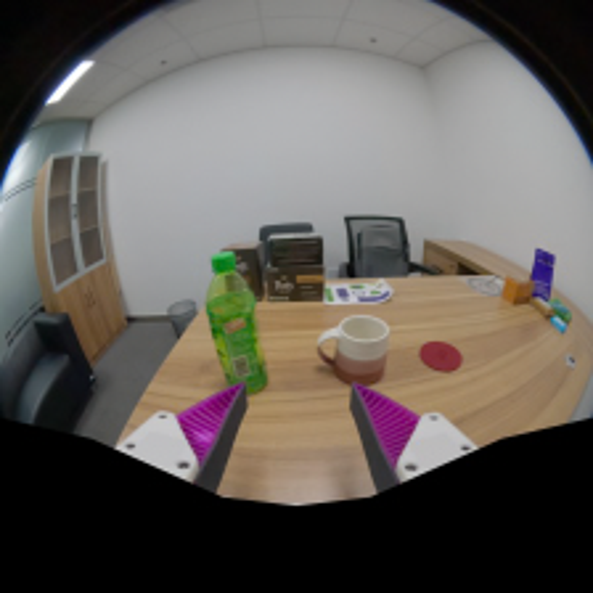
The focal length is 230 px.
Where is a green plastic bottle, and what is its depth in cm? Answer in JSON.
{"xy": [228, 300], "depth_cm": 26.1}
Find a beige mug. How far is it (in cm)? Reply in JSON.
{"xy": [353, 342], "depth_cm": 30.4}
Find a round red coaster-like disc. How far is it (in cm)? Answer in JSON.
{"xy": [435, 356], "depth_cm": 36.3}
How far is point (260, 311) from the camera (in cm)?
57.9
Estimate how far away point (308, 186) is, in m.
1.660
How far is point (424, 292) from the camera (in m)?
0.629
